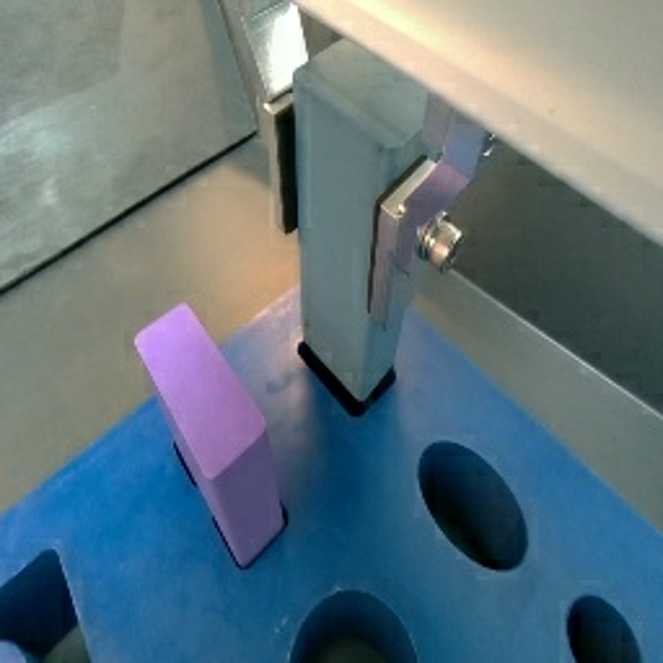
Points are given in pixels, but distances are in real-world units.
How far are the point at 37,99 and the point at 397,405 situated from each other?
33.0 cm

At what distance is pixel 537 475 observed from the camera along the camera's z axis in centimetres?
16.2

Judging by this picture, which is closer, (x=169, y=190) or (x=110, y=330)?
(x=110, y=330)

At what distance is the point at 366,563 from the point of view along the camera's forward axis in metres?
0.146

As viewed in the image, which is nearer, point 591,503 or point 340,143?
point 340,143

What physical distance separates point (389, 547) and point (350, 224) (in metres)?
0.089

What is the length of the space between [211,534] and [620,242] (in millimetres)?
242

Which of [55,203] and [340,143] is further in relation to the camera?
[55,203]

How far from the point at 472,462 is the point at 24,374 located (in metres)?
0.271

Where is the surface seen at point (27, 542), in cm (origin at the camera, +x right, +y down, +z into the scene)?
(-11.2, 6.0, 15.2)

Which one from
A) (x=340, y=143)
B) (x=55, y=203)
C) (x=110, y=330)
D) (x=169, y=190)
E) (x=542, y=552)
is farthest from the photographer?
(x=169, y=190)

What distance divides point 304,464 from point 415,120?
107mm

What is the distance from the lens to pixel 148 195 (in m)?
0.352

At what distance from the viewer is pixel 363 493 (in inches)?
6.29

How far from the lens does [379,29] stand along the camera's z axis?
0.254 ft

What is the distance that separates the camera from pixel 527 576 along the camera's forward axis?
142 millimetres

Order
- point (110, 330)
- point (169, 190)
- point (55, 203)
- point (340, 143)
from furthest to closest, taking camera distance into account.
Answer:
point (169, 190) > point (55, 203) > point (110, 330) > point (340, 143)

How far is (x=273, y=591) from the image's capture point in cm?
14.1

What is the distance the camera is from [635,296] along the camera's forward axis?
0.746 feet

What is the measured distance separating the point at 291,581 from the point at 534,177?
221 mm

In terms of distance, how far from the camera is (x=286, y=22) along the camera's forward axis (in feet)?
0.420

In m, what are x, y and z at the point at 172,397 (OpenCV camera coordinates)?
(-0.046, 0.015, 0.122)

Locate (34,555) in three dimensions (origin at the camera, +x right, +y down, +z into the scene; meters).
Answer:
(-0.108, 0.063, 0.149)
